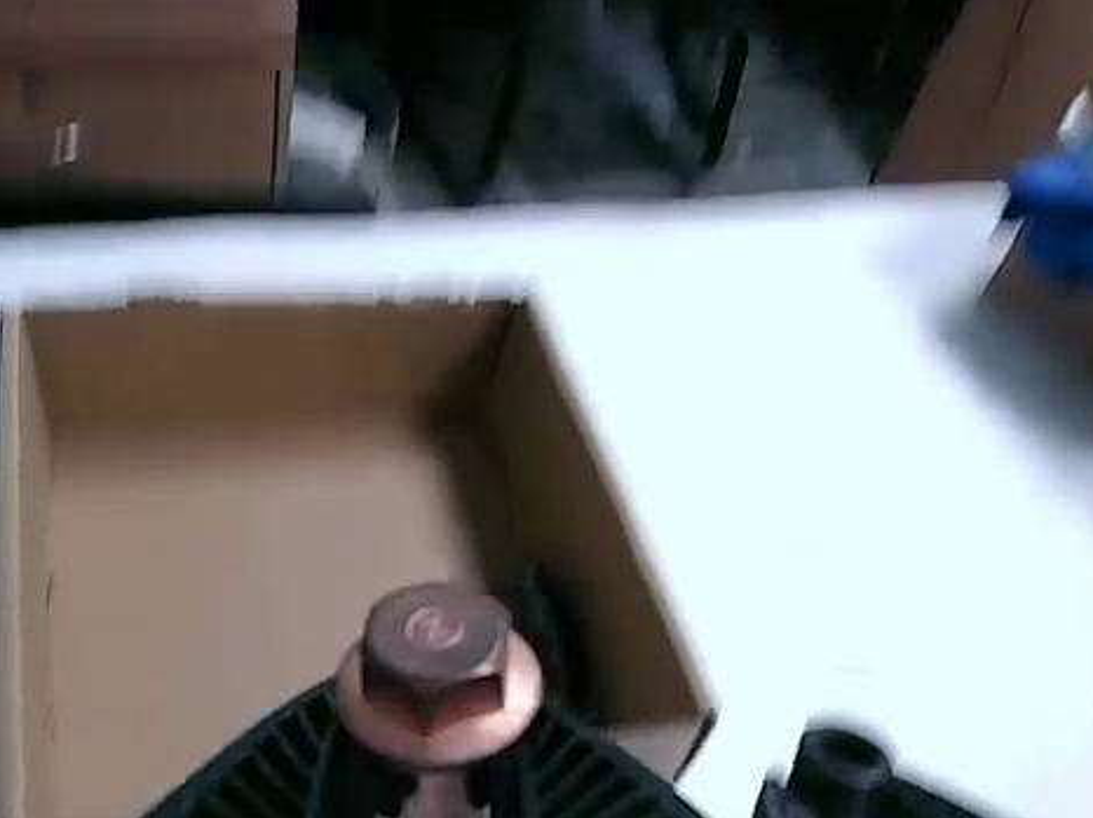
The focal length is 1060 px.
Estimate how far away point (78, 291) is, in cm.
34.2
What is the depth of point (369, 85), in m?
1.419
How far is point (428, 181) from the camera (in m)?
1.365
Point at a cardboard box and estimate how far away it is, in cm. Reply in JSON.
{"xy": [228, 472], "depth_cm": 31.0}
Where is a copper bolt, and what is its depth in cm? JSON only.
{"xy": [442, 685], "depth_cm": 10.8}
